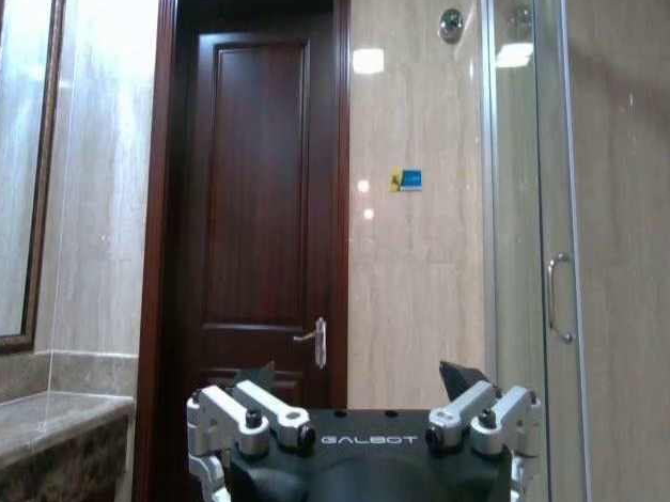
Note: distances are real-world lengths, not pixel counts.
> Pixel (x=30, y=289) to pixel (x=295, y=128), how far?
1.11 metres.
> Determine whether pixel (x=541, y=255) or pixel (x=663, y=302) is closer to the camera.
Pixel (x=541, y=255).
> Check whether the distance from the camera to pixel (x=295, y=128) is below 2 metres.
Yes.
